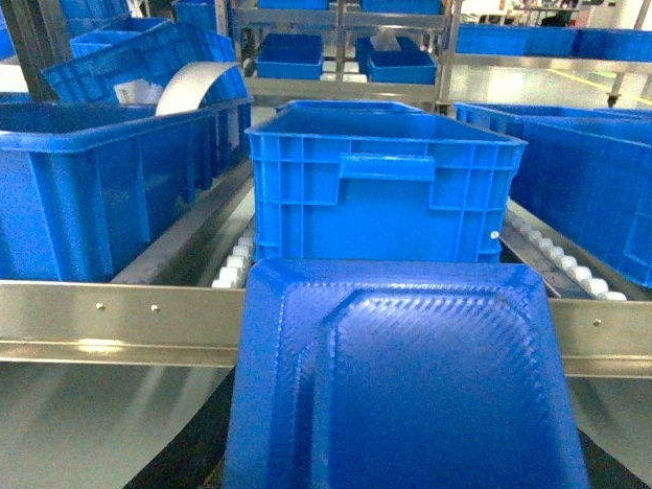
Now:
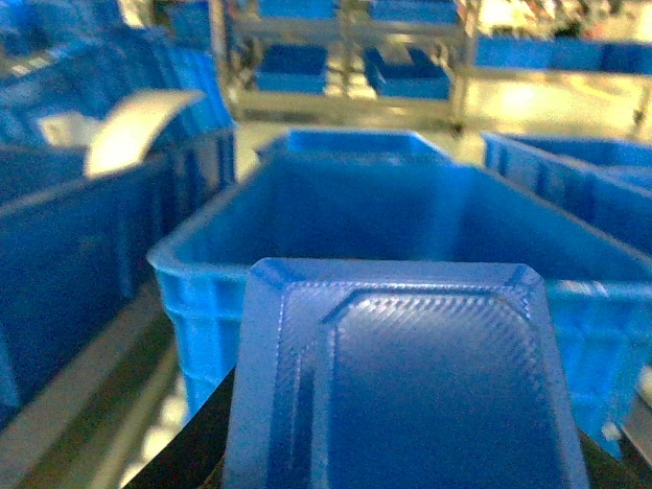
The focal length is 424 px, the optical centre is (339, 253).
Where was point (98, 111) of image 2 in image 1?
[159, 78]
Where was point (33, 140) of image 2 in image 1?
[109, 100]
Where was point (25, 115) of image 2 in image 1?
[103, 81]
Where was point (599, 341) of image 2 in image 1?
[480, 172]
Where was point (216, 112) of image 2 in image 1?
[238, 85]
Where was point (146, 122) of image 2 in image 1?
[201, 80]
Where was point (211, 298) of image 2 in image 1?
[277, 149]
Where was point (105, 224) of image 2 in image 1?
[181, 146]
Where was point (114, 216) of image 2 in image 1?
[186, 143]
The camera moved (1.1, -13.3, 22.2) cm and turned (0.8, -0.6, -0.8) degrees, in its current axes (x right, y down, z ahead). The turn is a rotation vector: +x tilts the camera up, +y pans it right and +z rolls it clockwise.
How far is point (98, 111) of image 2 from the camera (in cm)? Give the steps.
Match in image 1: (159, 78)
Lens distortion: small
Corrected for the turn = (159, 78) rotated by (-0.8, 0.6, 0.8) degrees = (168, 83)
Disparity in x = 168 − 98 = 70 px
Pixels from centre = 168 − 339 = -171 px
Depth = (focal length × move right − pixels from centre × move ahead) ÷ disparity = (424 × 1.1 − (-171) × 22.2) ÷ 70 = (466.4 − (-3796.2)) ÷ 70 = 4262.6 ÷ 70 = 60.9 cm
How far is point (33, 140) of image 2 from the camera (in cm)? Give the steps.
Match in image 1: (109, 100)
Lens distortion: small
Corrected for the turn = (109, 100) rotated by (-0.8, 0.6, 0.8) degrees = (118, 104)
Disparity in x = 118 − 33 = 85 px
Pixels from centre = 118 − 339 = -221 px
Depth = (focal length × move right − pixels from centre × move ahead) ÷ disparity = (424 × 1.1 − (-221) × 22.2) ÷ 85 = (466.4 − (-4906.2)) ÷ 85 = 5372.6 ÷ 85 = 63.2 cm
